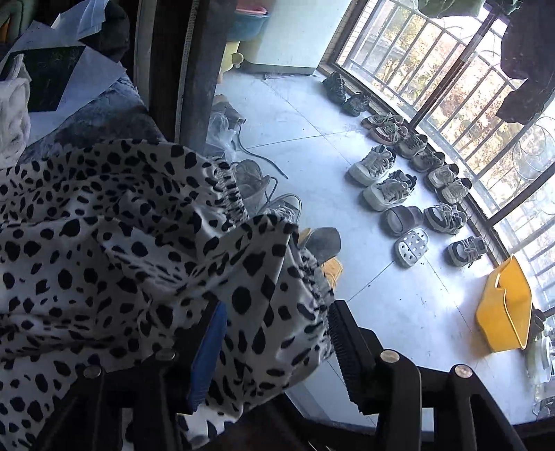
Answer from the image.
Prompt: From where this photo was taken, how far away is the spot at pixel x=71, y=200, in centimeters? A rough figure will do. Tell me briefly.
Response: The depth of the spot at pixel x=71, y=200 is 18 centimeters.

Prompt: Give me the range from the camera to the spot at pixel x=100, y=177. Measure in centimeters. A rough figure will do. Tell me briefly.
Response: In this image, the depth of the spot at pixel x=100, y=177 is roughly 20 centimeters.

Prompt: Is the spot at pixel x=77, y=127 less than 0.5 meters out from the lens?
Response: yep

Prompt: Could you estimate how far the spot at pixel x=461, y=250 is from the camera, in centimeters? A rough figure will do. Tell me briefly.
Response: The spot at pixel x=461, y=250 sits 91 centimeters from the camera.

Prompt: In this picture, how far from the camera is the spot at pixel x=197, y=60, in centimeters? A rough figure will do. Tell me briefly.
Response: The spot at pixel x=197, y=60 lies at roughly 24 centimeters from the camera.

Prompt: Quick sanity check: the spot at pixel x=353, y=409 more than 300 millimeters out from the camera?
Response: yep

